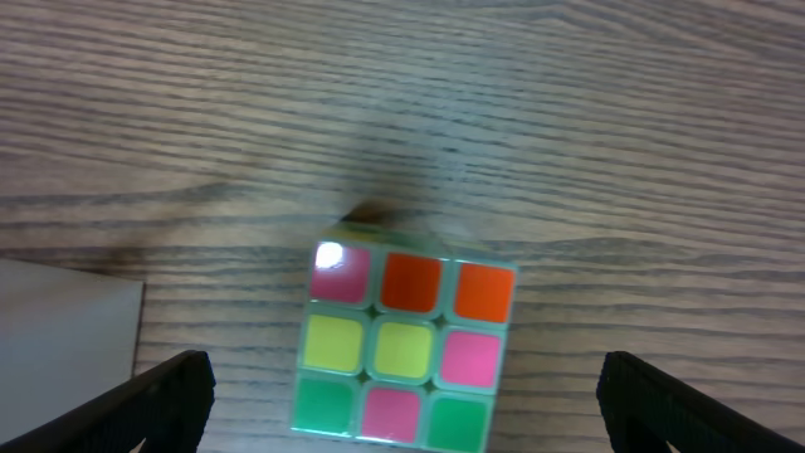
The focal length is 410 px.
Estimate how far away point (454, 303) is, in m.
0.109
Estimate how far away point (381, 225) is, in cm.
16.3
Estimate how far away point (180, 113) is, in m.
0.158
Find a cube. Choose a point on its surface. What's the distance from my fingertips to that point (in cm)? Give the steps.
Where the fingertips would meet: at (397, 374), depth ≈ 9.5 cm
Cube: at (411, 290), depth ≈ 10.8 cm
Forward = object depth − fingertip depth = 10.8 − 9.5 = 1.3 cm
Right of the fingertips ≈ 0.4 cm
Down from the fingertips ≈ -1.8 cm
Straight-line distance = √(forward² + right² + down²) = √(1.3² + 0.4² + (-1.8)²) = 2.3 cm
